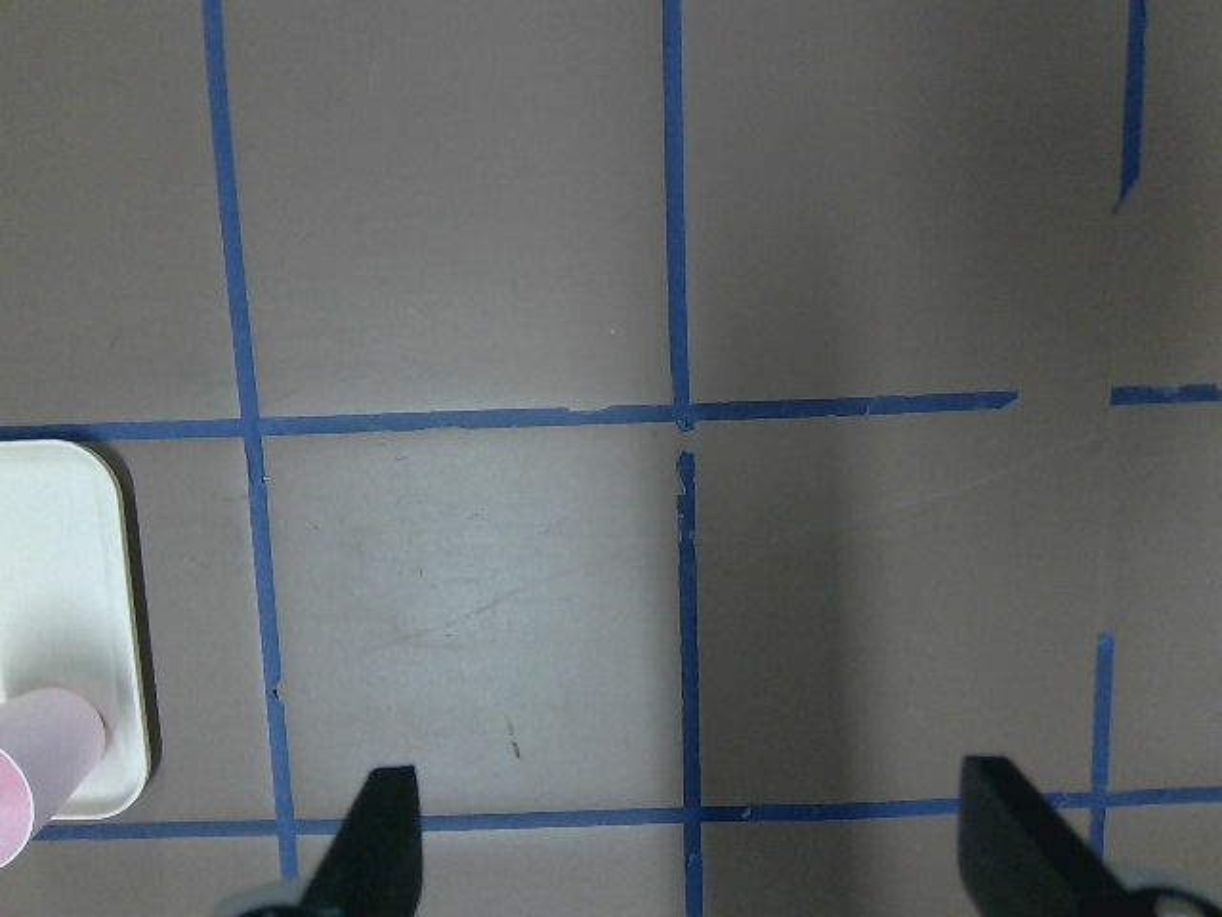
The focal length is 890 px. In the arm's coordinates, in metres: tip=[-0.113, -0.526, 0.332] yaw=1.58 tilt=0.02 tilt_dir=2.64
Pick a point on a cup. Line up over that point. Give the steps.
Cup: at (52, 734)
Where the gripper would land: (638, 505)
Gap right in the picture: about -0.311 m
Gap up in the picture: about -0.109 m
Picture right, in the arm's axes = (cos(yaw), sin(yaw)) = (cos(1.58), sin(1.58)) = (-0.009, 1.000)
Picture up, in the arm's axes = (-sin(yaw), cos(yaw)) = (-1.000, -0.009)
Move = gap right * picture right + gap up * picture up = -0.311 * (-0.009, 1.000) + (-0.109) * (-1.000, -0.009) = (0.112, -0.310) m
Target = tip + move = (-0.113, -0.526) + (0.112, -0.310) = (-0.001, -0.836) m
Distance to move = sqrt(0.112^2 + (-0.310)^2) = 0.330 m
Lined up before the move (within 0.02 m)? 0.330 >= 0.02, so no
